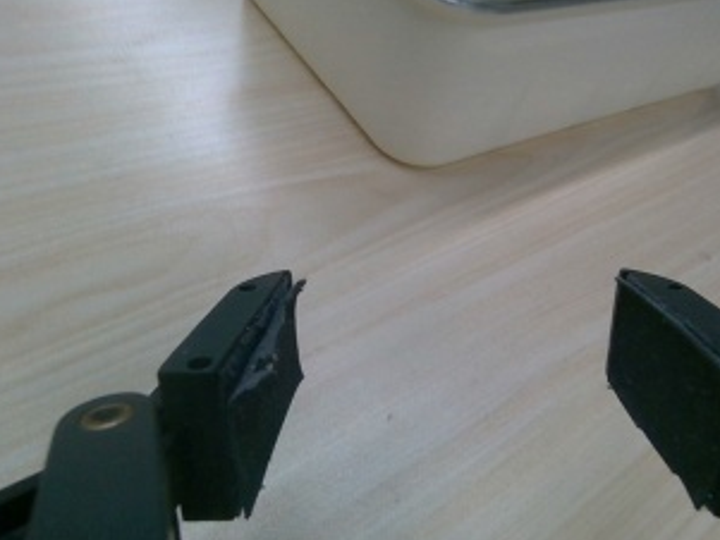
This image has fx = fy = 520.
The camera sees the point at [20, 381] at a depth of 15.4 cm.
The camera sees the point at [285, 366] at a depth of 9.4 cm.
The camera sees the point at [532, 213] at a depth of 23.0 cm.
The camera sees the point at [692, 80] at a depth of 30.0 cm.
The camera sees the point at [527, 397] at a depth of 17.3 cm.
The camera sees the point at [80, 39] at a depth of 25.5 cm.
